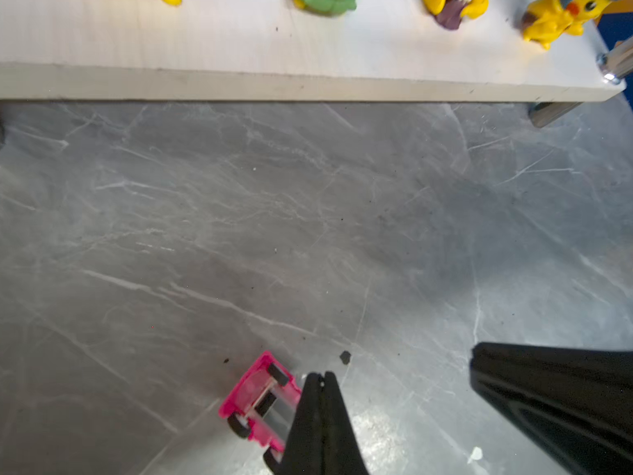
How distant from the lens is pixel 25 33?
0.315ft

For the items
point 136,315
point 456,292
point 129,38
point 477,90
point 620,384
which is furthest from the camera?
point 456,292

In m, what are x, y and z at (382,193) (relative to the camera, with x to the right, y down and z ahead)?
(0.051, -0.032, 0.210)

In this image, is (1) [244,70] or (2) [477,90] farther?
(2) [477,90]

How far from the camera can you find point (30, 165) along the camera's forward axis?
5.64 inches

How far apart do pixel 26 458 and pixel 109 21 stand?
0.556 feet

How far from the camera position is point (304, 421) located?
0.072m

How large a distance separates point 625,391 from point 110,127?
231mm

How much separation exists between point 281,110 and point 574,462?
0.698 feet

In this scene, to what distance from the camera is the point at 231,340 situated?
0.153 m

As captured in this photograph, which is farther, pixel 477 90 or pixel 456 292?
pixel 456 292

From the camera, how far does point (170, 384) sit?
5.51 inches

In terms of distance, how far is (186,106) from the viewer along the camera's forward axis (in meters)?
0.177

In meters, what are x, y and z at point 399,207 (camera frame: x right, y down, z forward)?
(0.064, -0.022, 0.212)

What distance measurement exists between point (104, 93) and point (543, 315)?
326 millimetres

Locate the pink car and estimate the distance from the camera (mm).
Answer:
[250,392], 132 mm

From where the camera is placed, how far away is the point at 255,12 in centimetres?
13.0

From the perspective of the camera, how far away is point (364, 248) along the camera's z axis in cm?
19.3
